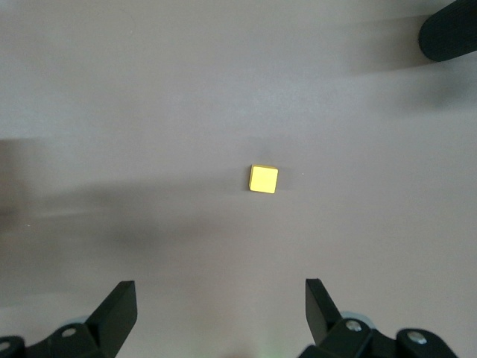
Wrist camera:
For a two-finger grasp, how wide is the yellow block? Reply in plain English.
The yellow block measures 5 centimetres across.
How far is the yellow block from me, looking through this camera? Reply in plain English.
Relative to the camera, the yellow block sits at a depth of 58 centimetres.
